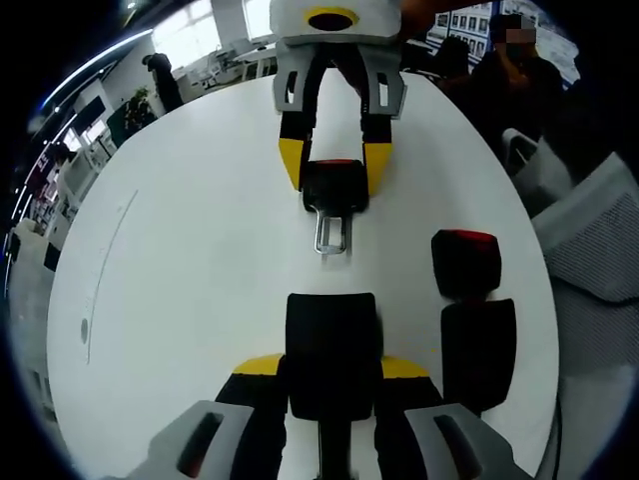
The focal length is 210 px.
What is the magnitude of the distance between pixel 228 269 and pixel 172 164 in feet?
0.772

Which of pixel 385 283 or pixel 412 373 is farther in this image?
pixel 385 283

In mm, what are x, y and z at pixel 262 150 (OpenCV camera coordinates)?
(-79, -122, 224)

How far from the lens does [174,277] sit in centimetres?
15.8

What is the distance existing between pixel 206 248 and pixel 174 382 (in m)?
0.125

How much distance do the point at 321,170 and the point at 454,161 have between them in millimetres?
167

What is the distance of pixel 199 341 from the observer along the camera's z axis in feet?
0.438

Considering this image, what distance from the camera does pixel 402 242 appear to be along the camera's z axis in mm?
159

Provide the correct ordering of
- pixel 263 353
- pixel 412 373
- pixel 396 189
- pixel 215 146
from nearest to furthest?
pixel 412 373 < pixel 263 353 < pixel 396 189 < pixel 215 146

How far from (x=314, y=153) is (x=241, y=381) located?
0.708ft

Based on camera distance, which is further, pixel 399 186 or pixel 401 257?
pixel 399 186

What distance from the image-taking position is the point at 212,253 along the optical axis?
0.546 ft

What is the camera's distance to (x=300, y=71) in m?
0.114

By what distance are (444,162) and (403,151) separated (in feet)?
0.166

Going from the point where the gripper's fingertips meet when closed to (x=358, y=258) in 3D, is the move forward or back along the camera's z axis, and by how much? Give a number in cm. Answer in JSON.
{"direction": "forward", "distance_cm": 4.1}

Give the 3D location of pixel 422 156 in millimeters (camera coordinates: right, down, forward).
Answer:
(108, -109, 205)

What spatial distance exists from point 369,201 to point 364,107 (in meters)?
0.081

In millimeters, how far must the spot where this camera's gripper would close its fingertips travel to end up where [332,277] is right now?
54

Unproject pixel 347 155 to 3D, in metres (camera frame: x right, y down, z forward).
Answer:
(0.021, -0.103, 0.207)

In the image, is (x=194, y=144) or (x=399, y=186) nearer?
(x=399, y=186)

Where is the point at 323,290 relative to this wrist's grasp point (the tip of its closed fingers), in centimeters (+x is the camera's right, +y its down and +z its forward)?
(-0.6, -3.2, 3.2)

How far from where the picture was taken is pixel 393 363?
0.087 meters

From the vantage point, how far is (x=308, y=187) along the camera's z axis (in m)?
0.162

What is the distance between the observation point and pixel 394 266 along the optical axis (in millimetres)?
152

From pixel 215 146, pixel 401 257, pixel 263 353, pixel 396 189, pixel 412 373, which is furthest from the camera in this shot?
pixel 215 146

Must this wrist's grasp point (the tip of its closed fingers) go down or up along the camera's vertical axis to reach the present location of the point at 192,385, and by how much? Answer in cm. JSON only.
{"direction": "down", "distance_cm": 4.6}

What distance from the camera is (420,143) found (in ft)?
0.712
